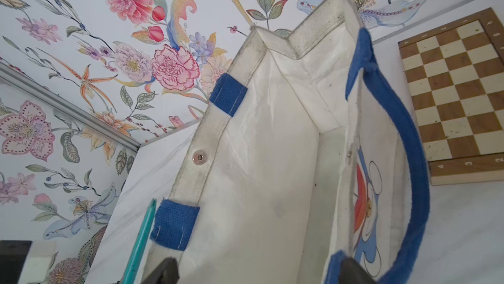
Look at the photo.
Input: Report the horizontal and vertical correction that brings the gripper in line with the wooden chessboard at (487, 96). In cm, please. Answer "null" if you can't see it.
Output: 28.5 cm to the right and 1.1 cm up.
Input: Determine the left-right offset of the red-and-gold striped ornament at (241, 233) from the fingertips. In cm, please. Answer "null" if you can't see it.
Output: null
